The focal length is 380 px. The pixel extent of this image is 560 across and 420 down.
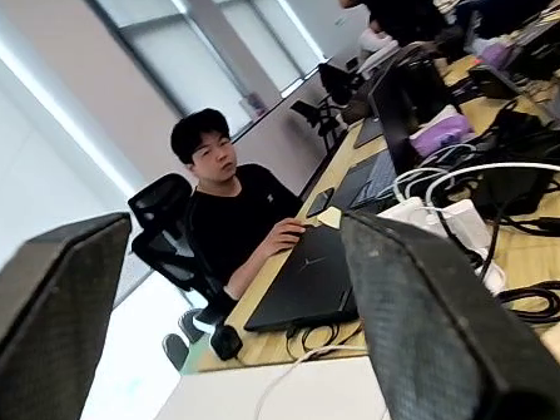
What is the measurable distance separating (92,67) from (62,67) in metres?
0.144

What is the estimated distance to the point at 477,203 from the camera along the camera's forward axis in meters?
0.604

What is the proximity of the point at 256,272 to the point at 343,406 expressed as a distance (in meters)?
0.573

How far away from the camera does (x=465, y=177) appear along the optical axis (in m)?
0.674

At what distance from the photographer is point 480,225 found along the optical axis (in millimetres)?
520

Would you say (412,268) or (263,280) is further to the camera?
(263,280)

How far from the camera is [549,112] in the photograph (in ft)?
2.409

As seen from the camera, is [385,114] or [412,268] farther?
[385,114]

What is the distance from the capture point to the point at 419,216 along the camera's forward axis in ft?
1.882

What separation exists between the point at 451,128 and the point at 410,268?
88.4cm

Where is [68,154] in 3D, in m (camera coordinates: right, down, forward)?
(-0.991, -0.258, 1.675)

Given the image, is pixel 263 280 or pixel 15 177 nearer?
pixel 263 280

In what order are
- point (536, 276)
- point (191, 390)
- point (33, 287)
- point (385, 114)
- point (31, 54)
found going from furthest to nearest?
1. point (31, 54)
2. point (385, 114)
3. point (191, 390)
4. point (536, 276)
5. point (33, 287)

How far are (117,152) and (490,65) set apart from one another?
1.384 meters

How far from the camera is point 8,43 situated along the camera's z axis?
1.446m

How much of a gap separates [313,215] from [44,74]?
1307mm

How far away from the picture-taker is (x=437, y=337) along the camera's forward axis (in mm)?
66

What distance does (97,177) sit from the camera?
1714 mm

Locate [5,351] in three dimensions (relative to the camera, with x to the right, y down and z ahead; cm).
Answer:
(-4.0, 2.1, 5.2)

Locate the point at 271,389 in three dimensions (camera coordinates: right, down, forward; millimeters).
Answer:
(-15, 264, 575)

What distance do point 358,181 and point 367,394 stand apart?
659 millimetres

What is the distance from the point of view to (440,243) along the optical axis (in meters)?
0.078

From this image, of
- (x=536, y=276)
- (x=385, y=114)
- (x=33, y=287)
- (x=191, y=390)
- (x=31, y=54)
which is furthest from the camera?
(x=31, y=54)
